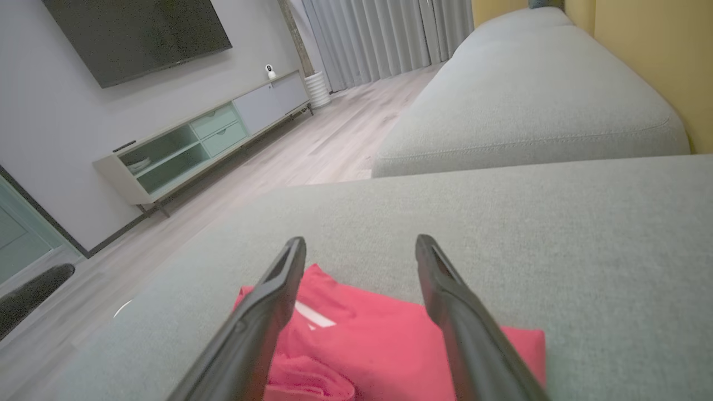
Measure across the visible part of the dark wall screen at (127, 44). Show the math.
Physical size ~ 120.9 cm
Endpoints: (71, 44), (230, 44)
Size in pixels = 230 - 71 = 159 px
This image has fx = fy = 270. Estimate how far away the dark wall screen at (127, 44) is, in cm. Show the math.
Depth = focal length * physical size / size in pixels = 270 * 120.9 / 159 = 205.3 cm
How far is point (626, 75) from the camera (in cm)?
53.7
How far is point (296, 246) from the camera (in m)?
0.103
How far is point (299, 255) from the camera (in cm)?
10.2
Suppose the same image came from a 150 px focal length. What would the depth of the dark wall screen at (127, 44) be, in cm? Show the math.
Depth = focal length * physical size / size in pixels = 150 * 120.9 / 159 = 114.1 cm
